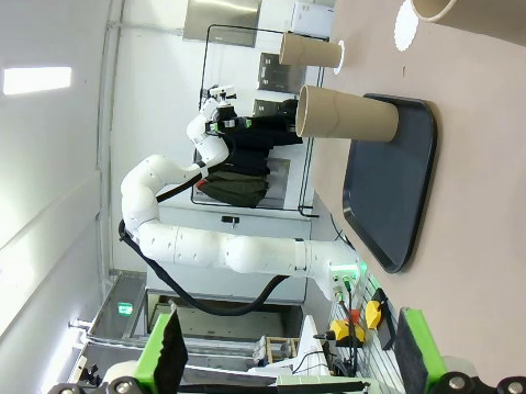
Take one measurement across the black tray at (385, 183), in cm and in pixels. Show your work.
Physical size ≈ 26.6 cm
Opposite edges: (373, 255), (402, 98)
Size in pixels = sqrt((402 - 373)^2 + (255 - 98)^2) = 160 px
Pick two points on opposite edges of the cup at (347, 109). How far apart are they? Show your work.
Physical size ≈ 6.9 cm
Opposite edges: (346, 137), (349, 94)
Size in pixels = sqrt((349 - 346)^2 + (137 - 94)^2) = 43 px
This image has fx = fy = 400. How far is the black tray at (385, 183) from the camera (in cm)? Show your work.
Distance = focal length * physical size / size in pixels = 400 * 26.6 / 160 = 66.5 cm
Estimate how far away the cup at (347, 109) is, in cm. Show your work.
Distance = focal length * physical size / size in pixels = 400 * 6.9 / 43 = 64.2 cm
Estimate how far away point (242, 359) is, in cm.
373.1
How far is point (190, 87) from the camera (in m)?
4.117
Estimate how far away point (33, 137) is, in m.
2.490
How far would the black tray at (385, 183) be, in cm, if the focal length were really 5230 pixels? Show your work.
Distance = focal length * physical size / size in pixels = 5230 * 26.6 / 160 = 869.5 cm
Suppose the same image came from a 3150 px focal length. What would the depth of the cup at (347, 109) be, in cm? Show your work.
Distance = focal length * physical size / size in pixels = 3150 * 6.9 / 43 = 505.5 cm
